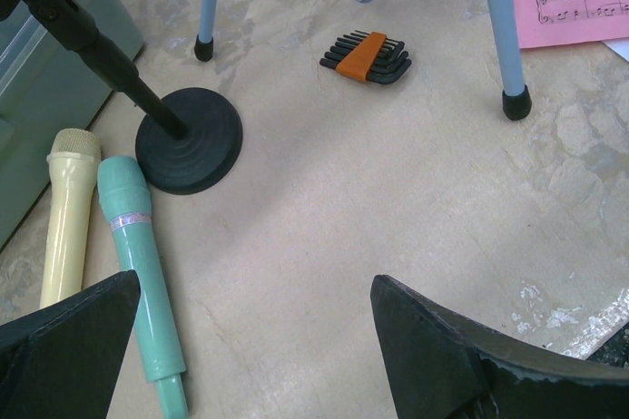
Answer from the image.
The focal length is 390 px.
Of the round-base mic holder near <187, 163> and the tan microphone near <74, 155>, the fingertips are closer to the round-base mic holder.
The teal microphone near <122, 189> sits 24 cm from the gripper's fingertips.
